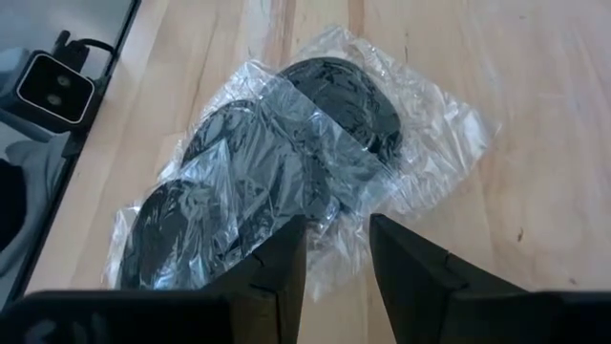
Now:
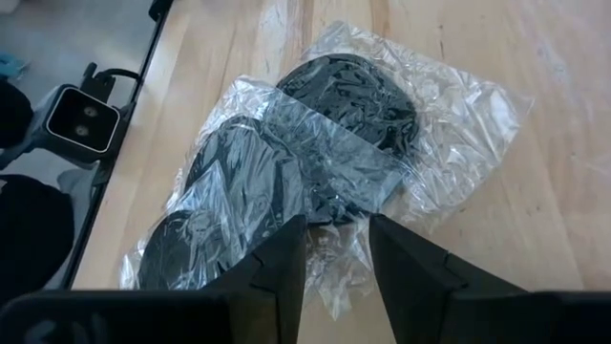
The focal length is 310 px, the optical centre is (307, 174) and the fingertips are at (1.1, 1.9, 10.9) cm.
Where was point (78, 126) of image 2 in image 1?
[50, 95]
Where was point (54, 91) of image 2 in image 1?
[20, 55]
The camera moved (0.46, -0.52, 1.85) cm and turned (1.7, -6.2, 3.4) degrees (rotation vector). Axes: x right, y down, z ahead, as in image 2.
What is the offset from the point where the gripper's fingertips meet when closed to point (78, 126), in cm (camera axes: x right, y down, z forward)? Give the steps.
In image 1: (50, 95)
Lens distortion: small
With the camera's turn undone = (50, 95) rotated by (-1.7, 6.2, -3.4) degrees = (100, 124)
Disparity in x = 100 - 78 = 22 px
Pixels from centre = 100 - 307 = -207 px
Depth = (focal length * move right - pixels from centre * move ahead) / disparity = (310 * 0.46 - (-207) * 1.85) / 22 = (142.6 - (-382.95)) / 22 = 525.55 / 22 = 23.9 cm
Right of the camera = (x - centre x) * depth / focal length = (78 - 307) * 23.9 / 310 = -17.7 cm
Down from the camera = (y - centre y) * depth / focal length = (126 - 174) * 23.9 / 310 = -3.7 cm
Offset = (right, down, depth) - fingertips = (-17.7, -3.7, 23.9) - (1.1, 1.9, 10.9) = (-18.8, -5.6, 13.0) cm
Between the fingers? no
